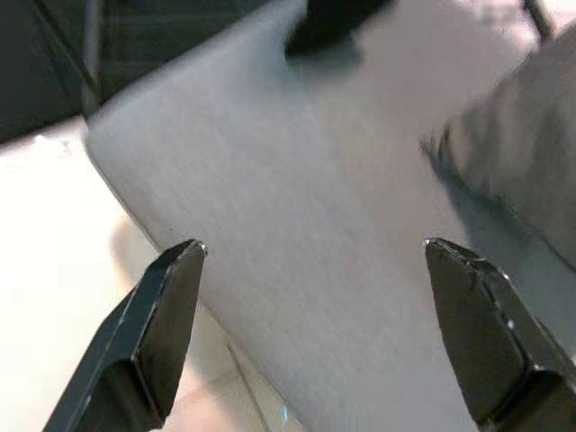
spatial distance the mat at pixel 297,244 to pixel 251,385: 0.473 metres
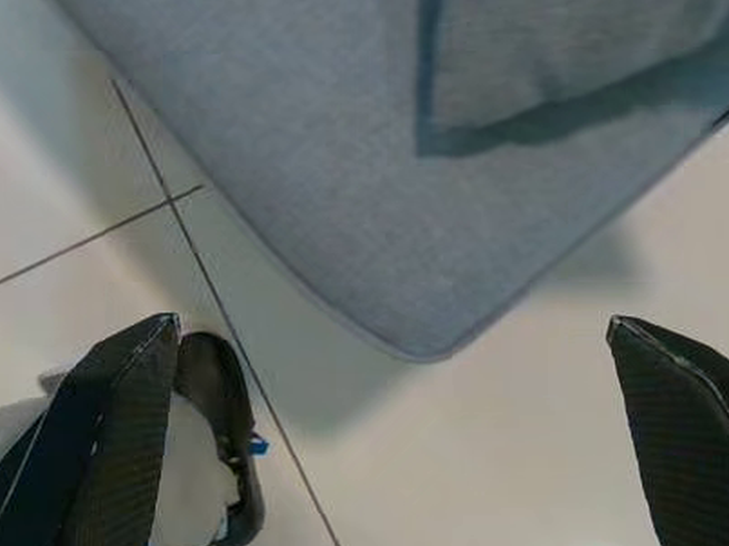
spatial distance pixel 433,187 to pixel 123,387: 0.219 metres
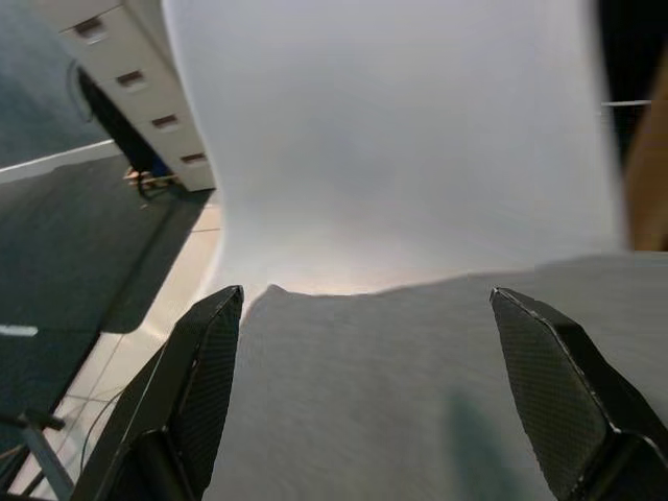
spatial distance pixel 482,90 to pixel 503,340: 0.212 metres
